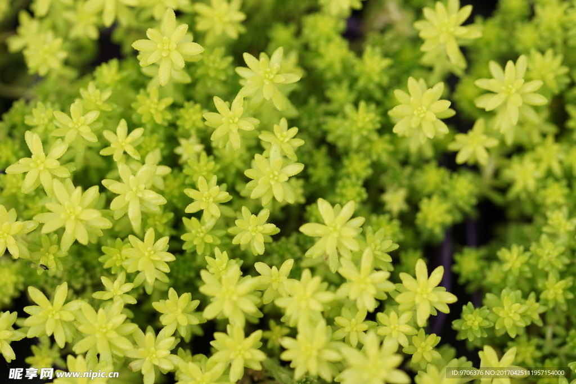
Given point (150,258) and point (134,76), return the one farther from the camera.
(1) point (134,76)
(2) point (150,258)

(1)

How far does the camera sit from the star-shaped leaf rosette at (167,47)?
(1) 6.1 cm
(2) 9.4 cm
(3) 14.6 cm
(4) 22.5 cm

(3)

How long would a straight line from the star-shaped leaf rosette at (167,47) to point (198,68) be?
(1) 2.7 cm
(2) 1.6 cm

(2)

Give me the depth of point (198,68).
(1) 16.1 cm
(2) 11.1 cm

(1)

Distance of point (529,95) from the lens?
(1) 34.1 cm
(2) 22.9 cm
(3) 15.4 cm

(3)

How far are point (529,95) and point (134,76) from each other?
(1) 16.0 cm
(2) 28.9 cm
(3) 8.8 cm
(4) 4.9 cm

(3)

